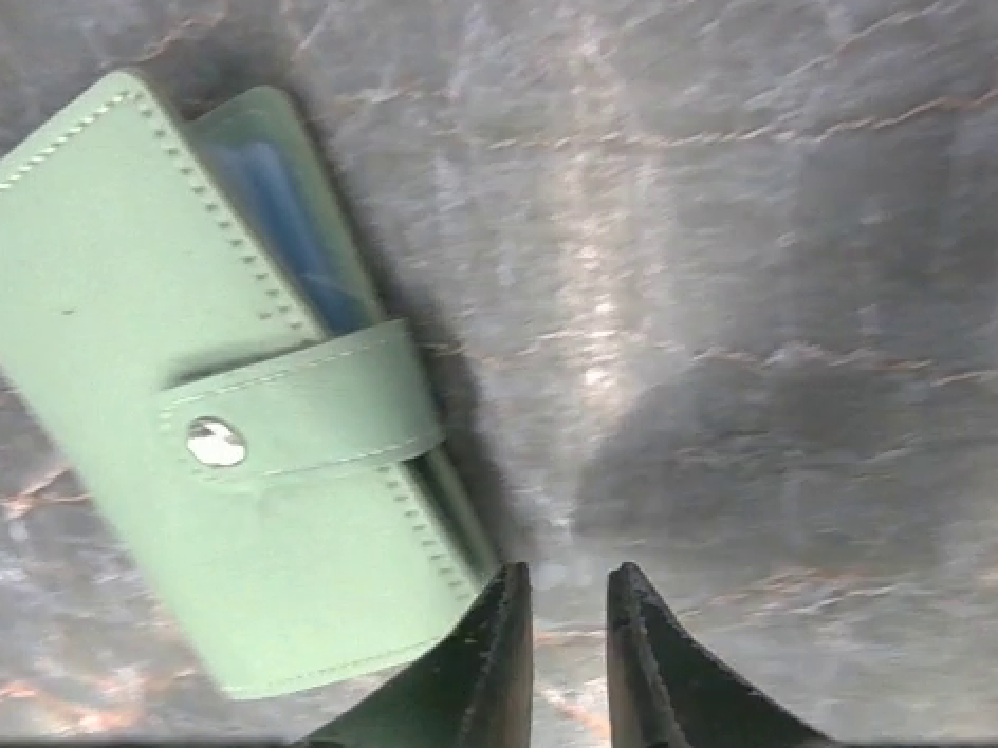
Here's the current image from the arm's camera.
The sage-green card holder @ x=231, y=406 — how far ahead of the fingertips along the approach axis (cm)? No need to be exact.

2 centimeters

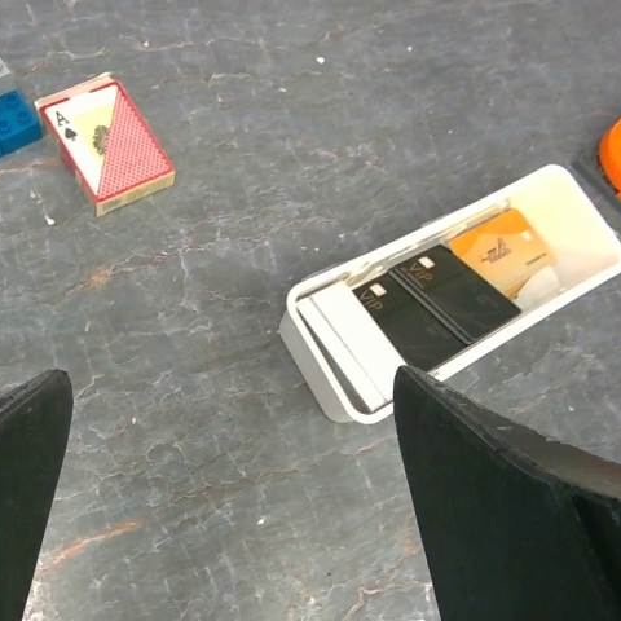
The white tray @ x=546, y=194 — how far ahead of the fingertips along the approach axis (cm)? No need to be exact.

28 centimeters

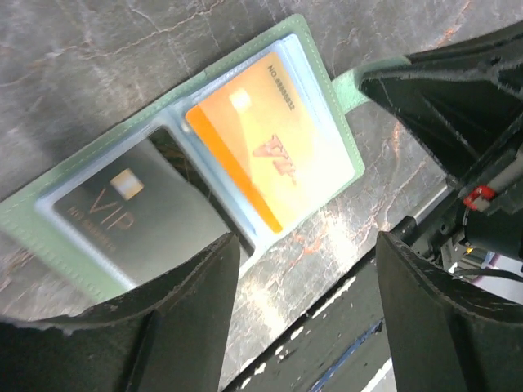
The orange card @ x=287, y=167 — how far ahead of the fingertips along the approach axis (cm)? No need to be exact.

6 centimeters

